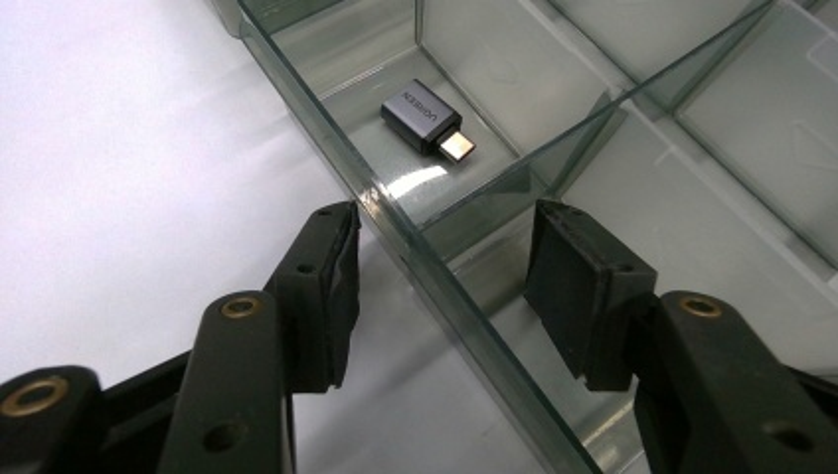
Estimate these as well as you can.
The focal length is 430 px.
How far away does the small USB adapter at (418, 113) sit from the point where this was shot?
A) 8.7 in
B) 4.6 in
B)
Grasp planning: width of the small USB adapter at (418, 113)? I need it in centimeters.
1.5 cm.
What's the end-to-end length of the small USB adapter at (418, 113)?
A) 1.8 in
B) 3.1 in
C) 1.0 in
C)
